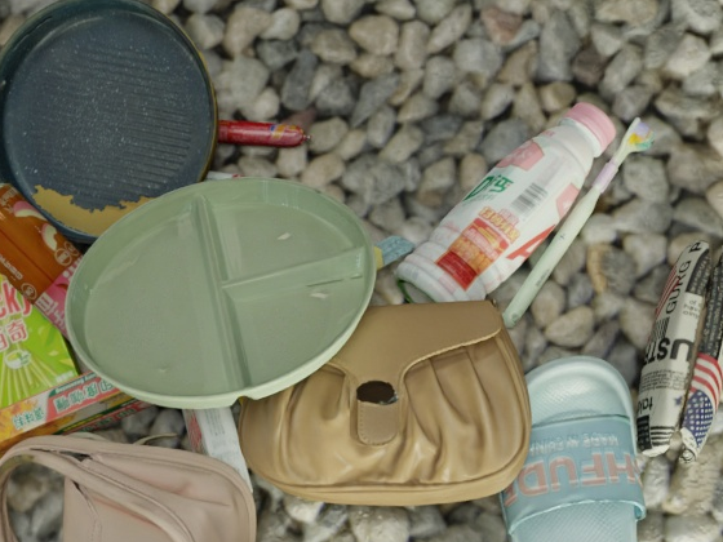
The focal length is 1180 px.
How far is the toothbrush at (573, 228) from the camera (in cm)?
91.4
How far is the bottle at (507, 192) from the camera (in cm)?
90.4
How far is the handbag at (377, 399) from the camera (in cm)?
84.4
